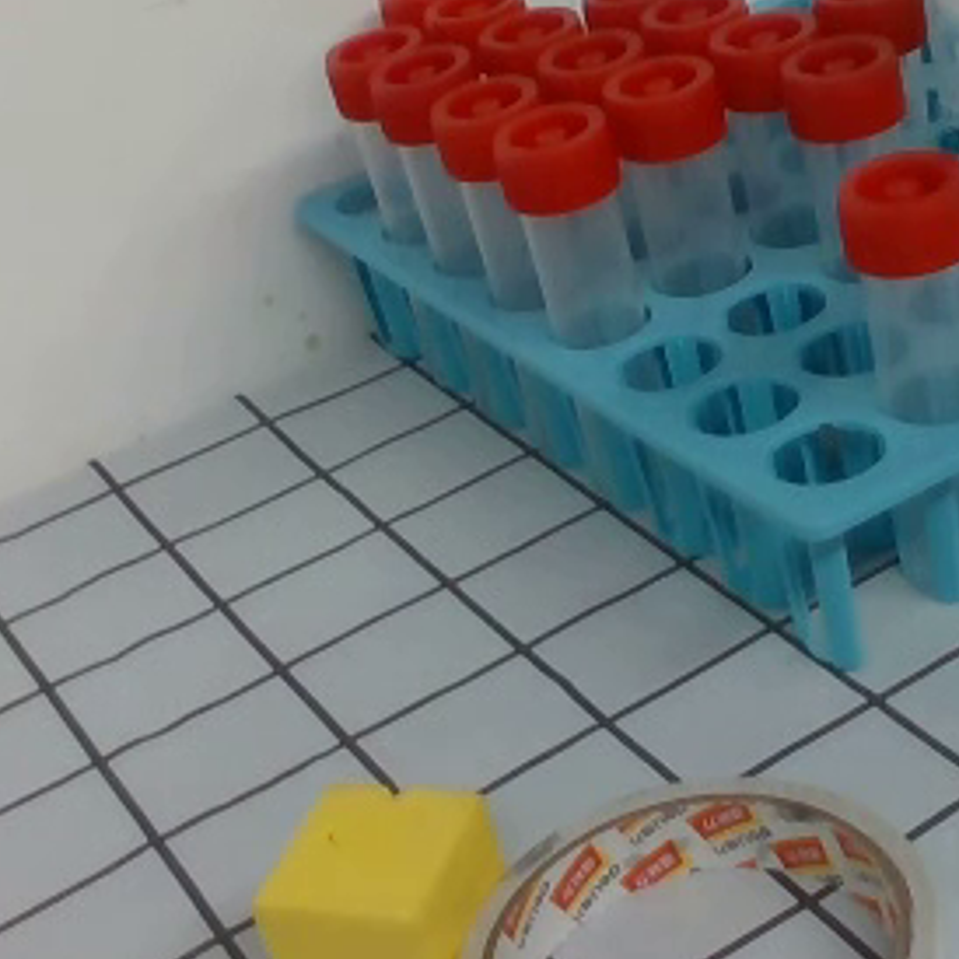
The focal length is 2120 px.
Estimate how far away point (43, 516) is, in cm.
61.3
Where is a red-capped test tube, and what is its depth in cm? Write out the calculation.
Position in the image: (666, 106)
Edges: (652, 57), (711, 288)
Size in the image = √((711 - 652)² + (288 - 57)²) = 238 px
Actual size ≈ 6.0 cm
Distance from the camera = focal length · actual size / size in the image = 2120 · 6.0 / 238 = 53.4 cm
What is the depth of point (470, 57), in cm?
57.3
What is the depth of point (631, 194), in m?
0.54
